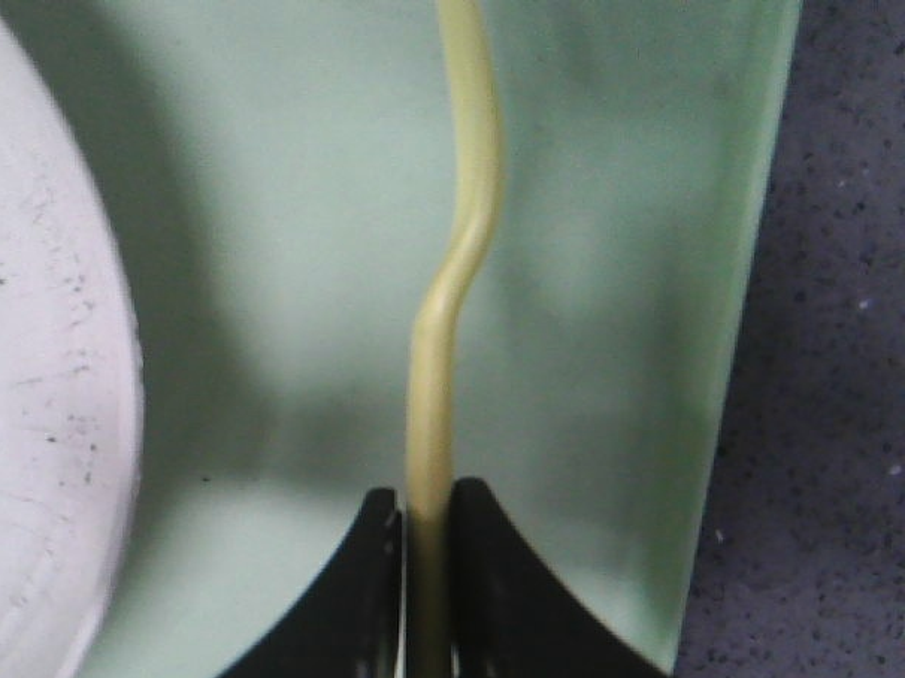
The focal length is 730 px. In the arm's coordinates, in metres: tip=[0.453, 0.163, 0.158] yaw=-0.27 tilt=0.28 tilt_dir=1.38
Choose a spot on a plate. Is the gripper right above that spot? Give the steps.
Plate: at (44, 354)
Spot straight below the gripper: (443, 478)
Offset right in the picture ≈ -0.076 m
Offset up in the picture ≈ 0.029 m
Picture right, in the arm's axes = (cos(yaw), sin(yaw)) = (cos(-0.27), sin(-0.27)) = (0.964, -0.267)
Picture up, in the arm's axes = (-sin(yaw), cos(yaw)) = (0.267, 0.964)
Move = offset right · picture right + offset up · picture up = -0.076 · (0.964, -0.267) + 0.029 · (0.267, 0.964) = (-0.066, 0.048) m
Target = tip + move = (0.453, 0.163) + (-0.066, 0.048) = (0.387, 0.211) m
Distance to move = √((-0.066)² + 0.048²) = 0.082 m
Lined up (within 0.02 m)? 0.082 ≥ 0.02, so no
